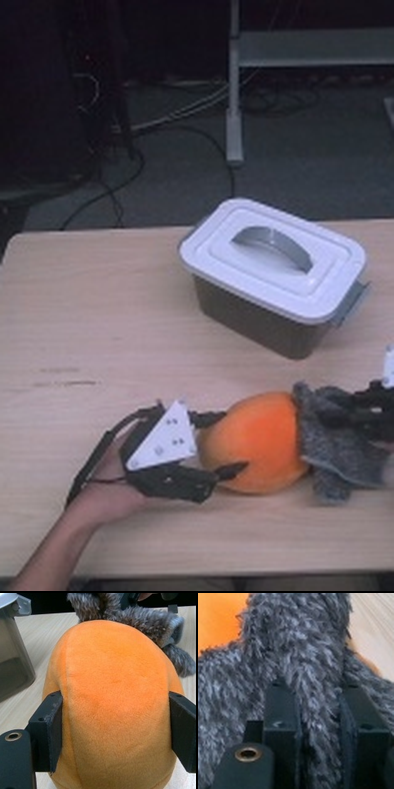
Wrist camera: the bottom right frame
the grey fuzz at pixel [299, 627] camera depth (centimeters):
9
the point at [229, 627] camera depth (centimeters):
14
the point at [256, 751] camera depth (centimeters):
7
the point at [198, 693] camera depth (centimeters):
10
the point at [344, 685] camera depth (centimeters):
10
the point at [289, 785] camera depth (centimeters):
7
